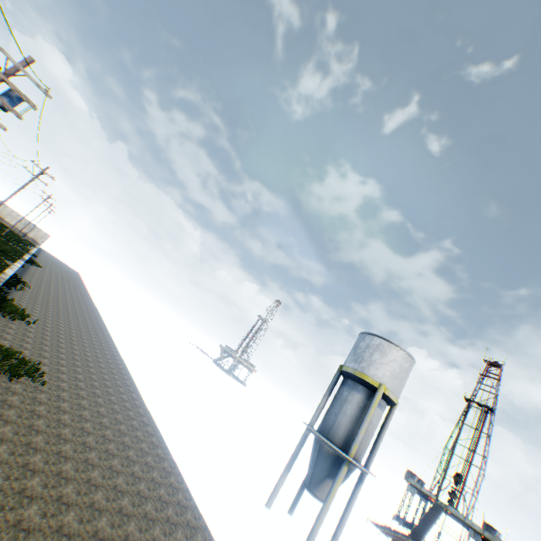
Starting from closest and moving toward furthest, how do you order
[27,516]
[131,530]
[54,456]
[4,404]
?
1. [27,516]
2. [131,530]
3. [54,456]
4. [4,404]

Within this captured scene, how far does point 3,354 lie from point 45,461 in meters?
6.45

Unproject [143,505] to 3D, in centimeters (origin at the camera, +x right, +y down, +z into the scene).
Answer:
(-450, 829, 956)

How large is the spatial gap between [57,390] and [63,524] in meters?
7.37

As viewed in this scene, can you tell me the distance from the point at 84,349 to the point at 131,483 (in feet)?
44.7

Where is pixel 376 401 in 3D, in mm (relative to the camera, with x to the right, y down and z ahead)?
(6612, 8140, 16859)

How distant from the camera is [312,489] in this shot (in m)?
16.4

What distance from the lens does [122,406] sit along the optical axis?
15820 mm

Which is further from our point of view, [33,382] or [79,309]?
[79,309]

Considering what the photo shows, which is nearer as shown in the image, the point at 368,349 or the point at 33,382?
the point at 33,382

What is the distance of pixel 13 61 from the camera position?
9422 millimetres

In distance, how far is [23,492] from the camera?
706 centimetres

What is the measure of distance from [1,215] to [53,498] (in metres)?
77.2

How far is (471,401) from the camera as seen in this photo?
5269 centimetres

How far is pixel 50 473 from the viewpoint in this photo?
26.7 feet

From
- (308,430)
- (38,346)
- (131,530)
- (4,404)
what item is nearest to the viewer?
(131,530)

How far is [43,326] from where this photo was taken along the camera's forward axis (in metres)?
19.0

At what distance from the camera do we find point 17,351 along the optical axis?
496 inches

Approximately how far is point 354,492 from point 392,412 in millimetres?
5386

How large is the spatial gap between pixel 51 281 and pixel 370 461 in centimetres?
4196

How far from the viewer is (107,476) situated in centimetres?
969

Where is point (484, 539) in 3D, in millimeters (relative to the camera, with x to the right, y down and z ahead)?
(34609, 43483, 43688)

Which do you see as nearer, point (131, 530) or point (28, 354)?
point (131, 530)
